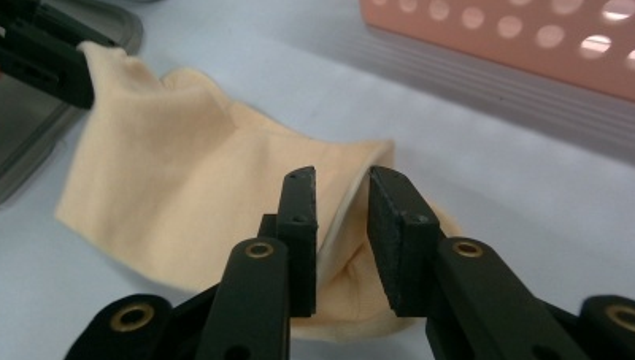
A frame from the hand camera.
> Given 9 cm, is pixel <532, 186> nearer the camera than that? Answer yes or no.
No
> From where the camera stands, is pixel <307, 65> or pixel <577, 229> closer?
pixel <577, 229>
> Quick one: depth of pixel <373, 303>, in centimetres? Number only.
9.9
